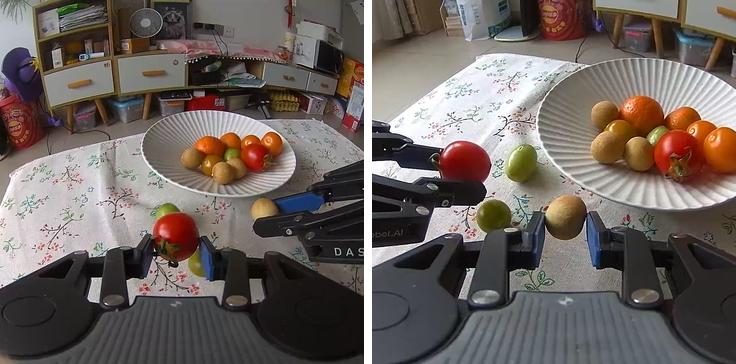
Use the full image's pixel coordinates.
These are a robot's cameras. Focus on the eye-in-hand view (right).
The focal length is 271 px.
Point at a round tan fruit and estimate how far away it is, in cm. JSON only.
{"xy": [566, 217], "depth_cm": 13.1}
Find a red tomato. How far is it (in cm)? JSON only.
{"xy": [678, 152], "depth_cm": 17.4}
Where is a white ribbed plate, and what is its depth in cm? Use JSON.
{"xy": [640, 79], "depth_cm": 28.9}
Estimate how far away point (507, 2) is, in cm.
139.3
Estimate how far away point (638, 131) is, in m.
0.229
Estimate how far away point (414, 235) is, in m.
0.112
